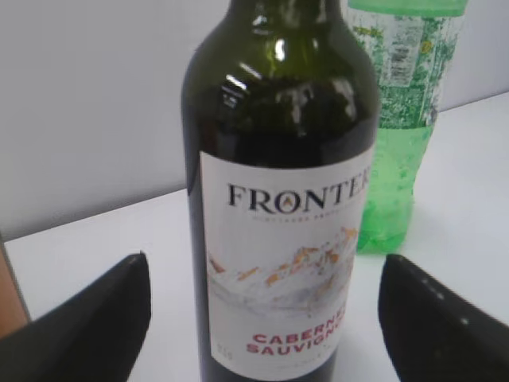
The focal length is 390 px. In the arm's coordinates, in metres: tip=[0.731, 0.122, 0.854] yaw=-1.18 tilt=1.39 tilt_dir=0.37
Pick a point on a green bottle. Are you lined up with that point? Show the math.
Green bottle: pixel (398, 135)
Going straight down, the gripper lands at: (264, 285)
Gap right in the image ≈ 0.075 m
Gap up in the image ≈ 0.113 m
Image right, in the arm's axes = (cos(yaw), sin(yaw)) = (cos(-1.18), sin(-1.18)) = (0.381, -0.925)
Image up, in the arm's axes = (-sin(yaw), cos(yaw)) = (0.925, 0.381)
Move = gap right · image right + gap up · image up = 0.075 · (0.381, -0.925) + 0.113 · (0.925, 0.381) = (0.133, -0.026) m
New position = tip + move = (0.731, 0.122) + (0.133, -0.026) = (0.864, 0.096) m
Distance to move = √(0.133² + (-0.026)²) = 0.136 m
Lined up (within 0.02 m)? 0.136 ≥ 0.02, so no
